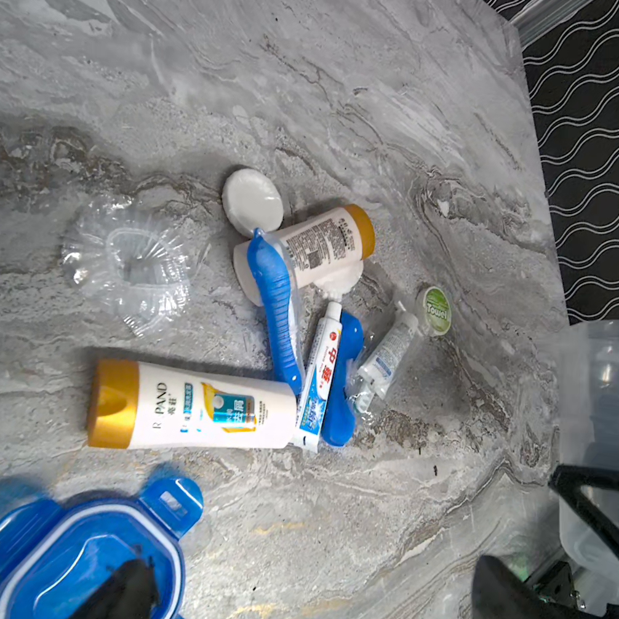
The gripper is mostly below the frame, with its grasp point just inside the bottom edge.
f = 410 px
- Estimate how much forward motion is left before the fingertips draw even with the toiletry kits seen at (323, 376).
A. 20 cm
B. 12 cm
- A
